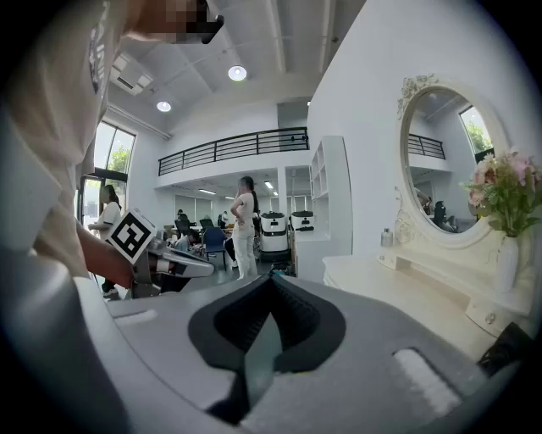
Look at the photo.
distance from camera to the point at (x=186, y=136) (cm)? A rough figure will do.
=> 392 centimeters
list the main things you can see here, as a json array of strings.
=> ["gripper", "oval mirror", "white vanity table", "flowers", "vase", "people", "black and white square marker", "balcony railing", "ceiling lights", "window", "chair", "shelves"]
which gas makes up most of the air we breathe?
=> nitrogen
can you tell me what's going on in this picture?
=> a fisheye view from a gripper shows a bright, high-ceilinged room with a white vanity and oval mirror on the right, a person close by on the left, and other people and desks in the background.
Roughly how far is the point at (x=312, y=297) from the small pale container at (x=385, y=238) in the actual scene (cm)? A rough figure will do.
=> 76 centimeters
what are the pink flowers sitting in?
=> a white vase
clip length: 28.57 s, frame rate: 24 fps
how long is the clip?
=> 28.57 s
